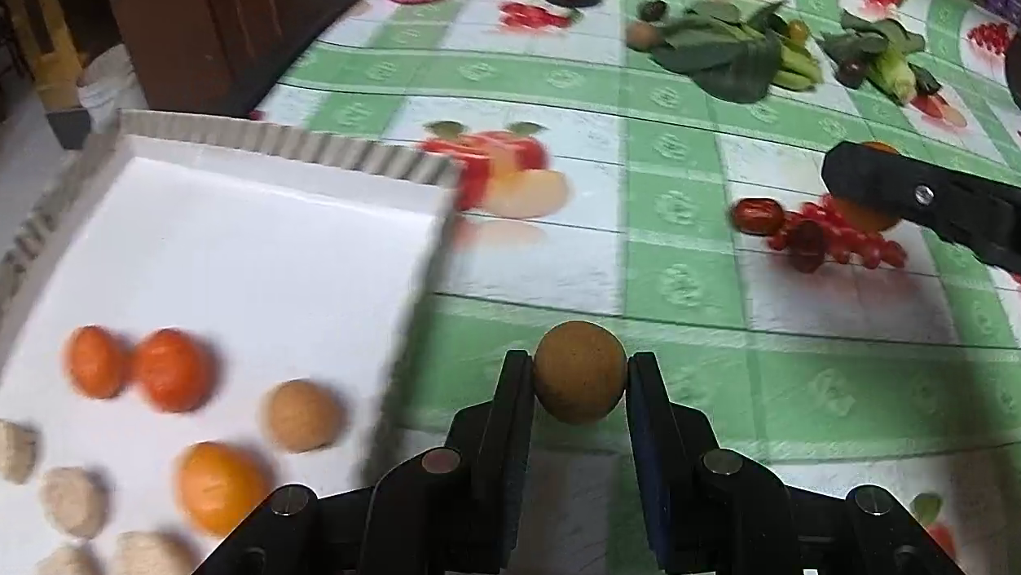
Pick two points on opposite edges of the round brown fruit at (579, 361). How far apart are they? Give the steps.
True size ≈ 2.6 cm
Opposite edges: (579, 320), (579, 425)
Size in pixels = 425 - 320 = 105 px
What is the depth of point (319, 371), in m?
0.173
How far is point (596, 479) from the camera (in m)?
0.165
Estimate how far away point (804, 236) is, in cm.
25.3
